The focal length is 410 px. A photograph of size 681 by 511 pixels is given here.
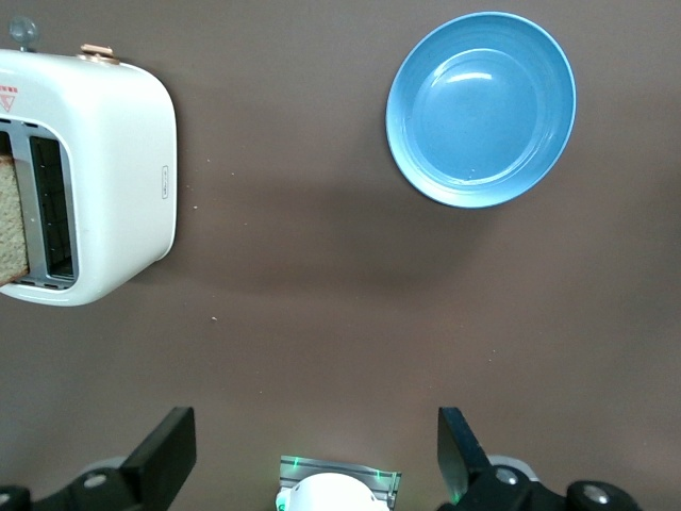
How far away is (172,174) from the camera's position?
47.8 cm

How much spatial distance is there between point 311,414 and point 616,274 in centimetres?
46.5

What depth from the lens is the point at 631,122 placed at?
0.455 meters

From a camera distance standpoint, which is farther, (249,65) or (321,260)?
(321,260)

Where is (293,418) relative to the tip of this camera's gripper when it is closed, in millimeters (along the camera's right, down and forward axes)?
(-68, 182, 468)

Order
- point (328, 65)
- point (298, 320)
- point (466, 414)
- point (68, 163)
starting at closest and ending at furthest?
point (68, 163) < point (328, 65) < point (298, 320) < point (466, 414)

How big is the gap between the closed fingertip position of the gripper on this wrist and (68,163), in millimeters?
315

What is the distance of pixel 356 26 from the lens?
1.431ft

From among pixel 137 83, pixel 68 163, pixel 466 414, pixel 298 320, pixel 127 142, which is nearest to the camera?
pixel 68 163

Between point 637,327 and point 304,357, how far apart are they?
453 millimetres

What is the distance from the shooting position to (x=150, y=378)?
0.620 m

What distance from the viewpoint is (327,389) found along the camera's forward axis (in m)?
0.609

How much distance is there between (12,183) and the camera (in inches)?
13.82

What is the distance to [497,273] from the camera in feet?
1.732

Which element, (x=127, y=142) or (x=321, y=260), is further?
(x=321, y=260)

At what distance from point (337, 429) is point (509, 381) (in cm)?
26.5

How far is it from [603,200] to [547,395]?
0.941 ft

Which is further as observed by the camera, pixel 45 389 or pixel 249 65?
pixel 45 389

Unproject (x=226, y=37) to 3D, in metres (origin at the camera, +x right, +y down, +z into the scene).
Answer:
(-0.129, -0.242, 0.447)

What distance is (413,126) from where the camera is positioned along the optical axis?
1.515 ft

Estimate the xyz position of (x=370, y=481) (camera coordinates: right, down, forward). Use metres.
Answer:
(0.044, 0.363, 0.672)

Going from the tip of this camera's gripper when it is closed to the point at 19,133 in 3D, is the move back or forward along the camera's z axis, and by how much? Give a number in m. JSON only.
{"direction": "forward", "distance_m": 0.173}

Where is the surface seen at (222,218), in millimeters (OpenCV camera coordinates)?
(-153, -52, 522)

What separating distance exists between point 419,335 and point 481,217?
18.1 centimetres

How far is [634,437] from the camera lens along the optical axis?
1.999ft

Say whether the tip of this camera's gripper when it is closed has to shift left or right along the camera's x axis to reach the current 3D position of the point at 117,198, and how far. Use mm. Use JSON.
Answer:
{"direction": "left", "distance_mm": 199}

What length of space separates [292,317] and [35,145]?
341 millimetres
